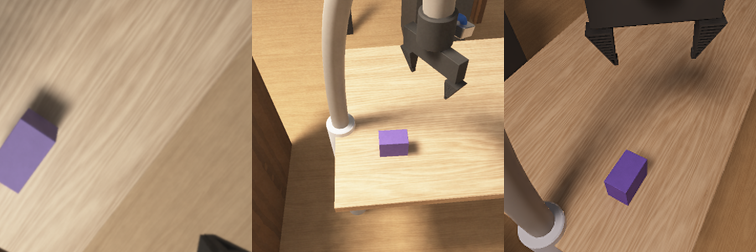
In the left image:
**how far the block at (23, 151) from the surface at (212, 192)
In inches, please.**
40.2 in or so.

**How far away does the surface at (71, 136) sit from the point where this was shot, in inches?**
15.2 in from the camera.

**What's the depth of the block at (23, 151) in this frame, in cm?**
Estimated at 31.4 cm.

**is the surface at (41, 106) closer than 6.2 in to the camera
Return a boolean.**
False

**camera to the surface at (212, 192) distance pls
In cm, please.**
About 119.7 cm from the camera.

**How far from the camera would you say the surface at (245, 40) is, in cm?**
Somewhere near 40.0 cm.

